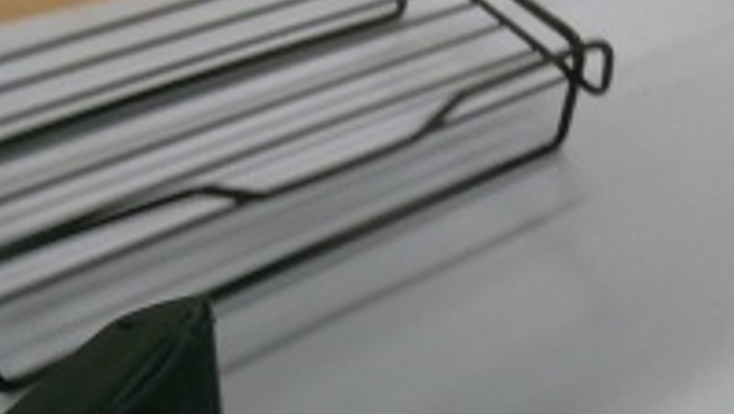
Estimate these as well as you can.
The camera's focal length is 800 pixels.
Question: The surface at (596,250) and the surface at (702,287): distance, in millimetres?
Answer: 35 millimetres

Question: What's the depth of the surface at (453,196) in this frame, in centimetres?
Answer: 27 centimetres

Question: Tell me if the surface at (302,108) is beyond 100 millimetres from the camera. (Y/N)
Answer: Y

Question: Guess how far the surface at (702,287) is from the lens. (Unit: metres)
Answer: 0.24 metres

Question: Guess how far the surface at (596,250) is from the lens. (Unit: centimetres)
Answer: 25 centimetres

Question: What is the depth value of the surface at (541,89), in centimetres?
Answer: 32 centimetres

